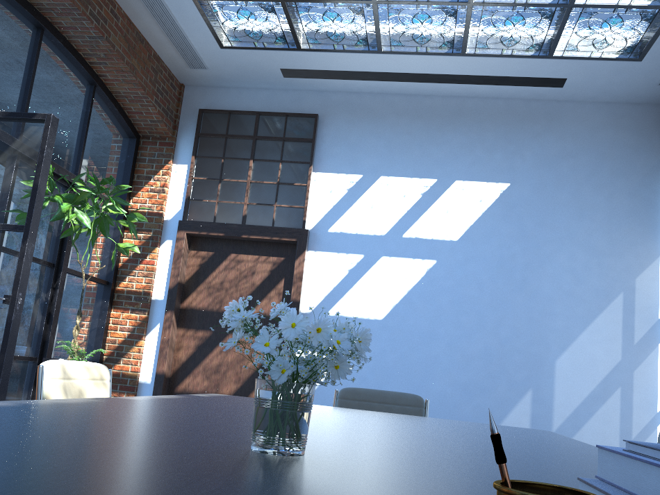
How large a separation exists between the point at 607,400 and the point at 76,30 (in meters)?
5.75

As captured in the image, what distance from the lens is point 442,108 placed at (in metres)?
6.52

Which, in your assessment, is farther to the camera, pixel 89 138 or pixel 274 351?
pixel 89 138

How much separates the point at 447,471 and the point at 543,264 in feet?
17.1

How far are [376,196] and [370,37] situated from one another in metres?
1.57

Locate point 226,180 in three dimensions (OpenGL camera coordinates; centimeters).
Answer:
(-111, 71, -662)

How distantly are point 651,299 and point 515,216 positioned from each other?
1.49m

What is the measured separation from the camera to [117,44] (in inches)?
219

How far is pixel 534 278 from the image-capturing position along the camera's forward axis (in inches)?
236

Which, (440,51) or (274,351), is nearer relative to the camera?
(274,351)

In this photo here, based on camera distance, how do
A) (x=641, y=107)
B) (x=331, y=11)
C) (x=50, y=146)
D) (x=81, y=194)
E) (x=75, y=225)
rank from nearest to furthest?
(x=50, y=146) → (x=81, y=194) → (x=331, y=11) → (x=75, y=225) → (x=641, y=107)

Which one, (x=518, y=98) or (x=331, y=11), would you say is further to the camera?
(x=518, y=98)

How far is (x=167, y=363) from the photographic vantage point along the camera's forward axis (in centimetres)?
626

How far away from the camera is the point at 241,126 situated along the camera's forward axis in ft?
22.1

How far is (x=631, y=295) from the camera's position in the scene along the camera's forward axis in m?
5.83

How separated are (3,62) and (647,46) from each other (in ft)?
17.1

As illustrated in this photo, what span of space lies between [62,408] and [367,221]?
490cm

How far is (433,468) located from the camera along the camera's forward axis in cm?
118

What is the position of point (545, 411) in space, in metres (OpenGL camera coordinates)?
(2.03, -1.54, -5.71)

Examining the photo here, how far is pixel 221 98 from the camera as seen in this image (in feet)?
22.6

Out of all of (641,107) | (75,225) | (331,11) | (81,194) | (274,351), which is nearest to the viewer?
(274,351)

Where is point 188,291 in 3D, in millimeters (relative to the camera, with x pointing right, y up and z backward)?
(-1494, -471, -6521)

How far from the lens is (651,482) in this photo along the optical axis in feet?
2.13
